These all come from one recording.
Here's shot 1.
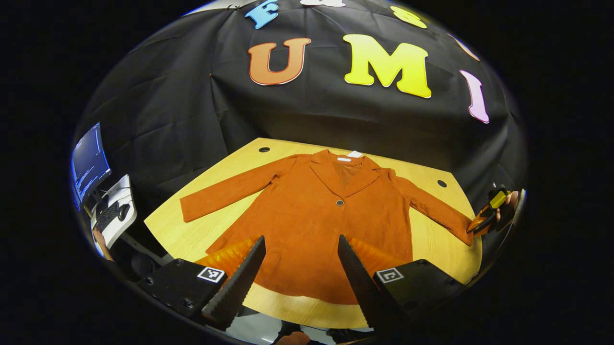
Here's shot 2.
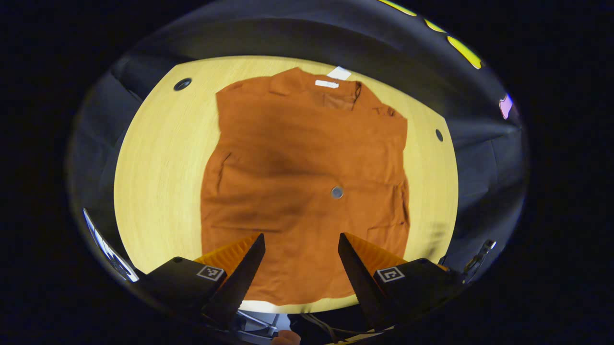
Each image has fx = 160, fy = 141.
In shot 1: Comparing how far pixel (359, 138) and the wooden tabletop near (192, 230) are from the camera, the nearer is the wooden tabletop near (192, 230).
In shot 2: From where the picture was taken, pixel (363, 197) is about 27.9 centimeters away.
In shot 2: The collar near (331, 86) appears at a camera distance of 30.4 centimeters.
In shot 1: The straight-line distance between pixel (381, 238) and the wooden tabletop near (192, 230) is 47.0 centimeters.
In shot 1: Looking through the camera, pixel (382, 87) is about 42.7 centimeters away.
